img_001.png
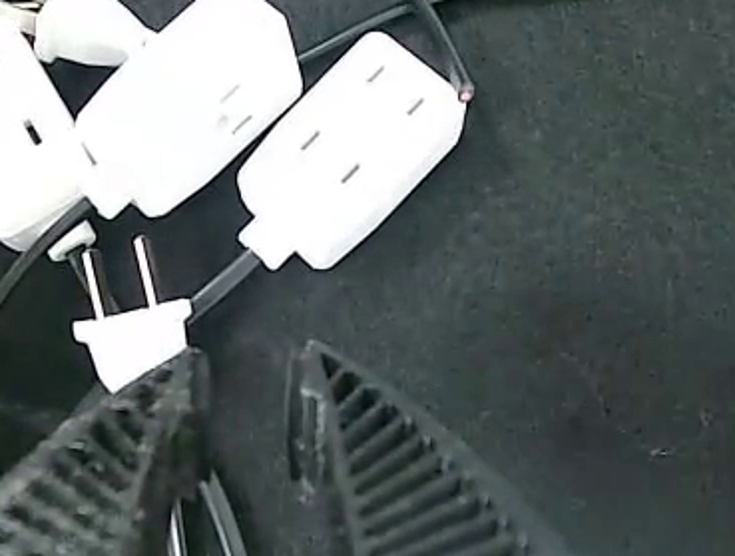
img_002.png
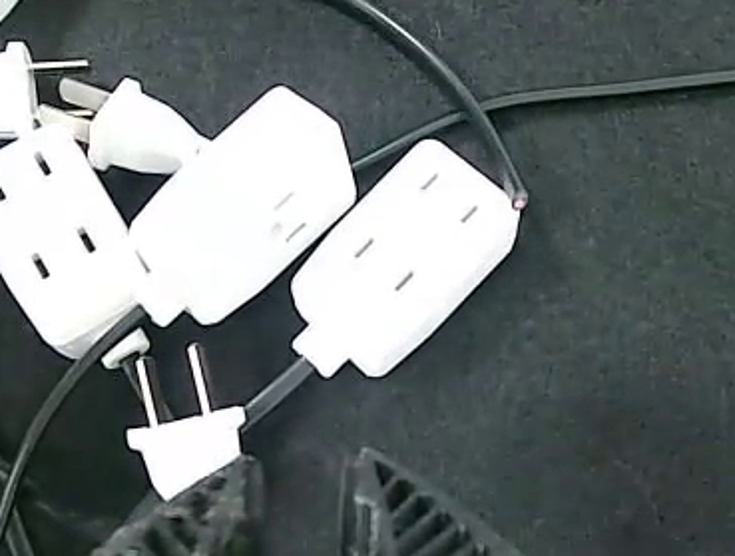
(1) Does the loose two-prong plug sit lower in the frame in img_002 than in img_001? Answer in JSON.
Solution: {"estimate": "yes"}
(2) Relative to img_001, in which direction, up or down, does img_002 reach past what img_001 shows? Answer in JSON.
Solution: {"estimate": "up"}
